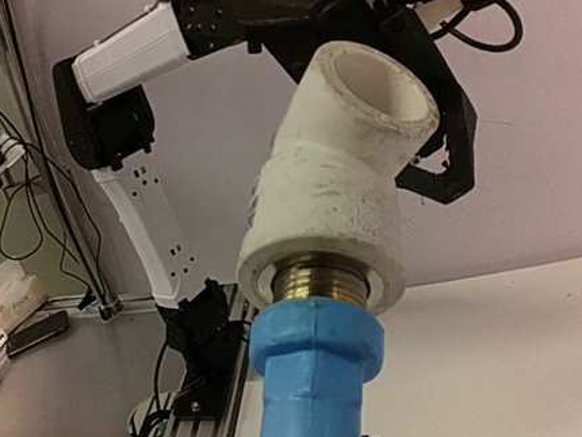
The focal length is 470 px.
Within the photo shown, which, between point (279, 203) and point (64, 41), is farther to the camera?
point (64, 41)

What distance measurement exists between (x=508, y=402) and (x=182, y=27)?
53.8 cm

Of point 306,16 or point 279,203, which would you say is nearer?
point 279,203

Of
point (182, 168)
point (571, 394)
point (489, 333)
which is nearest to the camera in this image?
point (571, 394)

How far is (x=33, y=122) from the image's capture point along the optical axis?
687 mm

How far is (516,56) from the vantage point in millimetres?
592

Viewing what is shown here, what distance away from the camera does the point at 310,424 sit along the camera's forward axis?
7.4 centimetres

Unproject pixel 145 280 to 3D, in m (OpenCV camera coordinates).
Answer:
(-0.274, 0.116, 0.845)

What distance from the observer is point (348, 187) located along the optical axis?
0.310 feet

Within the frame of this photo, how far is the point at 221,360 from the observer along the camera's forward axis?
2.118 ft

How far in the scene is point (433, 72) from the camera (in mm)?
217

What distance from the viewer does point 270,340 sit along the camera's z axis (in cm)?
8.3

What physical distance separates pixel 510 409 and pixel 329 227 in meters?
0.533

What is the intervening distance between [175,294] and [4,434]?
41.4cm

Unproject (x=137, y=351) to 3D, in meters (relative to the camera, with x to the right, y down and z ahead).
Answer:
(-0.261, 0.223, 0.740)

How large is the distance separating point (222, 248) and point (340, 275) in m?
0.716

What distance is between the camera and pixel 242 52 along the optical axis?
25.02 inches

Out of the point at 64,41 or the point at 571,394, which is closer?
the point at 571,394

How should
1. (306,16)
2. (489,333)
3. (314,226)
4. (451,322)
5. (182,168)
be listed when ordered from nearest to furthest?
1. (314,226)
2. (306,16)
3. (489,333)
4. (451,322)
5. (182,168)

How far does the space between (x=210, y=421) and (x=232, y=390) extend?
0.061 m

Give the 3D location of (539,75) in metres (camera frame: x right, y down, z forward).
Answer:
(0.365, -0.213, 0.599)

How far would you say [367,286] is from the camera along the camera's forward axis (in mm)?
95
